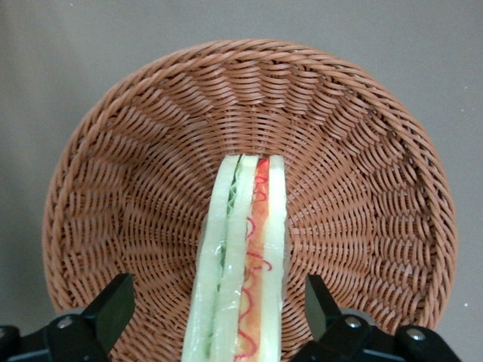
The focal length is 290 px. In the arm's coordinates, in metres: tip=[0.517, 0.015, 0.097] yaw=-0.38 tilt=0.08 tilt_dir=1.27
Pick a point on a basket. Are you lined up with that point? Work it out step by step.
Basket: at (127, 151)
Where the gripper would land: (221, 278)
Error right in the picture: about -0.078 m
Error up in the picture: about 0.073 m
Picture right, in the arm's axes = (cos(yaw), sin(yaw)) = (cos(-0.38), sin(-0.38)) = (0.929, -0.371)
Picture up, in the arm's axes = (-sin(yaw), cos(yaw)) = (0.371, 0.929)
Move = error right * picture right + error up * picture up = -0.078 * (0.929, -0.371) + 0.073 * (0.371, 0.929) = (-0.045, 0.097) m
Goal = tip + move = (0.517, 0.015) + (-0.045, 0.097) = (0.472, 0.112) m
Length of the move = sqrt((-0.045)^2 + 0.097^2) = 0.107 m
Lined up (within 0.02 m)? 0.107 >= 0.02, so no
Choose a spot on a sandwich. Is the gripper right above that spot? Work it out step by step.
Sandwich: at (241, 263)
Where the gripper would land: (221, 278)
Error right in the picture: about 0.011 m
Error up in the picture: about 0.007 m
Picture right, in the arm's axes = (cos(yaw), sin(yaw)) = (cos(-0.38), sin(-0.38)) = (0.929, -0.371)
Picture up, in the arm's axes = (-sin(yaw), cos(yaw)) = (0.371, 0.929)
Move = error right * picture right + error up * picture up = 0.011 * (0.929, -0.371) + 0.007 * (0.371, 0.929) = (0.013, 0.002) m
Goal = tip + move = (0.517, 0.015) + (0.013, 0.002) = (0.530, 0.017) m
Length of the move = sqrt(0.013^2 + 0.002^2) = 0.013 m
Lined up (within 0.02 m)? 0.013 < 0.02, so yes
